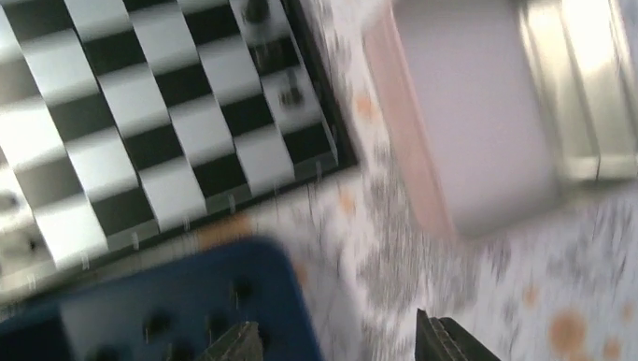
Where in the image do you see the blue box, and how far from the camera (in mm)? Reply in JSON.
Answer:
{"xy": [18, 355], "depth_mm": 258}

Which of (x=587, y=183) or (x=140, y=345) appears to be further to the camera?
(x=587, y=183)

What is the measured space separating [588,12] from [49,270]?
429 millimetres

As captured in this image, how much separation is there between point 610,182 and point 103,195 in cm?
37.9

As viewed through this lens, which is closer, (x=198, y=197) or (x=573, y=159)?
(x=198, y=197)

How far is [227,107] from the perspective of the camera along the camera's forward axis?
0.27 m

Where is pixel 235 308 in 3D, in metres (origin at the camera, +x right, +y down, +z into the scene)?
(-0.059, 0.091, 0.284)

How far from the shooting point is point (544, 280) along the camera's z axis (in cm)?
33.3

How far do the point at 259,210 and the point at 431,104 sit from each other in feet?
0.53

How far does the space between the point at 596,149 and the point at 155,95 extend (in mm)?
355

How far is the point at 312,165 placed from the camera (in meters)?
0.28

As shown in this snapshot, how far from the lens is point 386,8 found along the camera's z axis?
263 mm

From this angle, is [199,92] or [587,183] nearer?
[199,92]

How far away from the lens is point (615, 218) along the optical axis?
349mm

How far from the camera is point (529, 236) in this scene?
332mm

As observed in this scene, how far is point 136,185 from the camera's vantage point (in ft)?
0.86

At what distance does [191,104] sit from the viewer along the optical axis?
0.27 meters

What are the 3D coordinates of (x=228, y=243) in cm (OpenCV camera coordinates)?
(-6.4, 4.5, 28.4)
